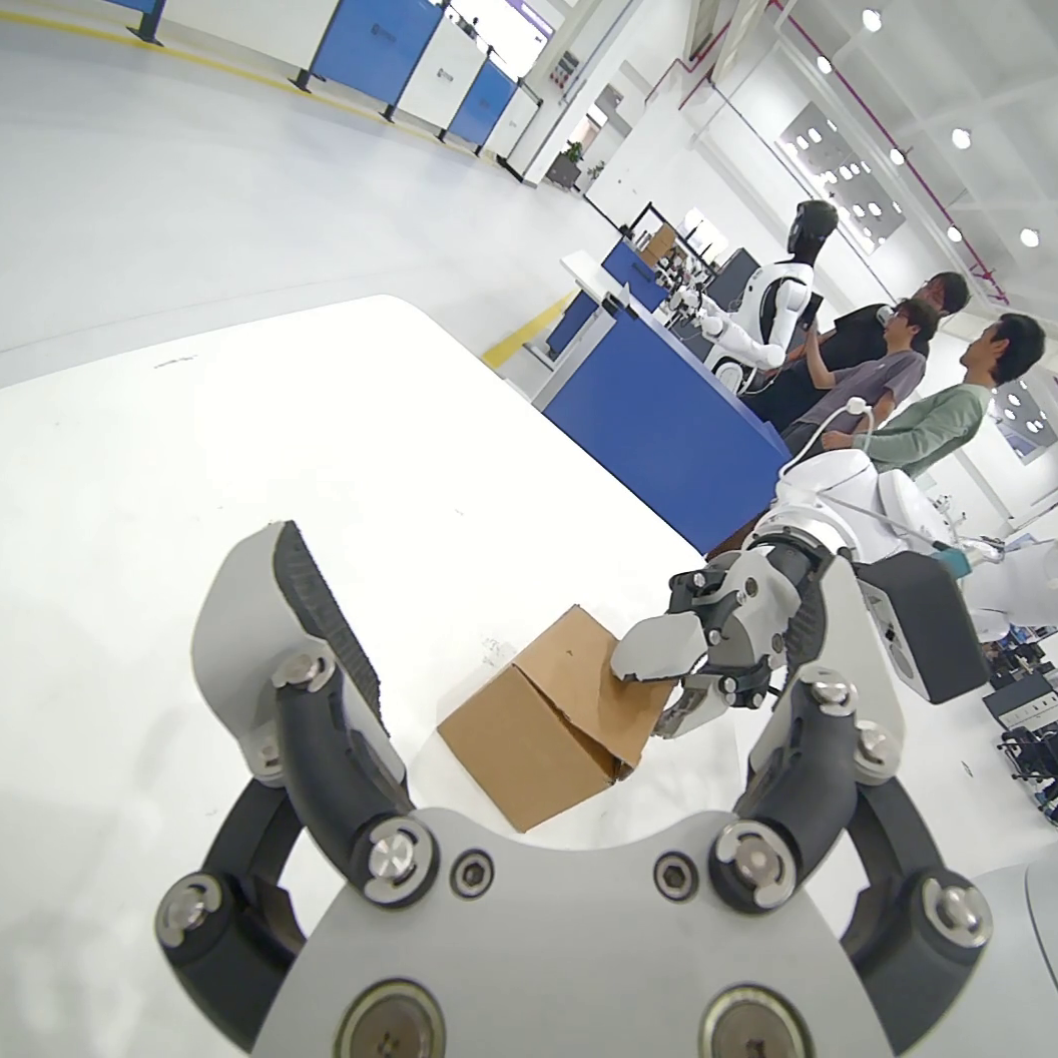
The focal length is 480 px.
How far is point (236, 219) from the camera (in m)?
1.743
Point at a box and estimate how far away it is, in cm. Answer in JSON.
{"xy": [555, 728], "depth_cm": 24.5}
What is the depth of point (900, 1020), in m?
0.052
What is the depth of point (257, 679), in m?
0.082
